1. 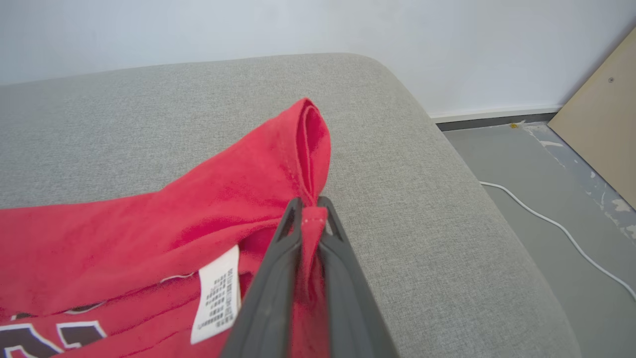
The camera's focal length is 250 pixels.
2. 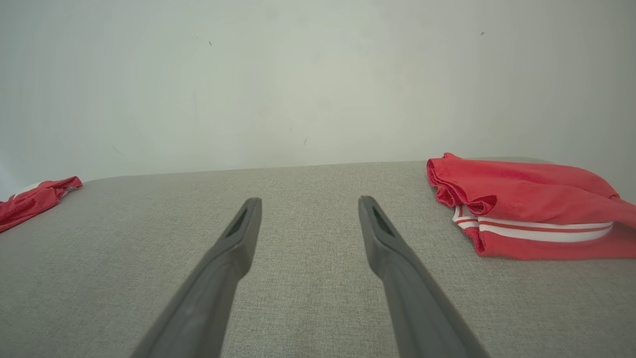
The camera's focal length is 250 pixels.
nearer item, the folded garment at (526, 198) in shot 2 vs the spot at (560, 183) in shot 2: The folded garment at (526, 198) in shot 2
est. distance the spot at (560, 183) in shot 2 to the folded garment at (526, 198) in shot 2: 90 mm
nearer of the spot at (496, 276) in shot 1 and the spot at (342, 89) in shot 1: The spot at (496, 276) in shot 1
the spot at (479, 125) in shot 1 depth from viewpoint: 772 mm
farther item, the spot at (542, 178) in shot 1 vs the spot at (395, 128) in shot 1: The spot at (542, 178) in shot 1
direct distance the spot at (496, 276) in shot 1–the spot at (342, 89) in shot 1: 255 mm
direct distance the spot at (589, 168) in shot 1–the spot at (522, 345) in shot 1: 918 mm
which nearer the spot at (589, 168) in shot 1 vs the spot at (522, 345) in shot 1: The spot at (522, 345) in shot 1
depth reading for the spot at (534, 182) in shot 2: 288 mm
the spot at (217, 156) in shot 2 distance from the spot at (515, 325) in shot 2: 677 mm
